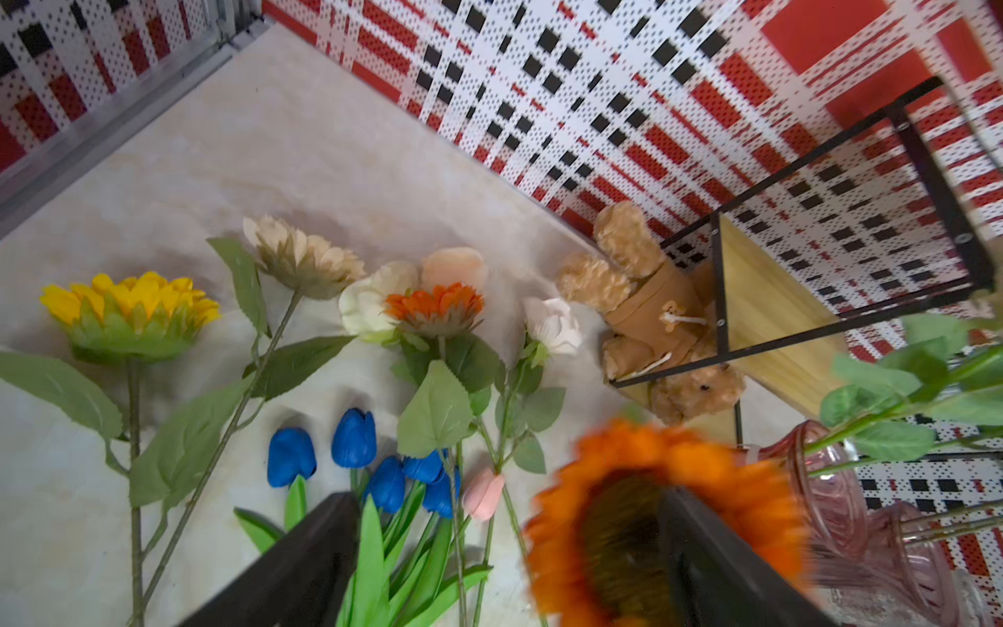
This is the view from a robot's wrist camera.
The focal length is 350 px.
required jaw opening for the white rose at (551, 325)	63 mm
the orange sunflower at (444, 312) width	41 mm
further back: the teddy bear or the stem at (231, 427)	the teddy bear
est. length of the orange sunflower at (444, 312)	79 mm
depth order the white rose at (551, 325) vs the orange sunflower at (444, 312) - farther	the white rose
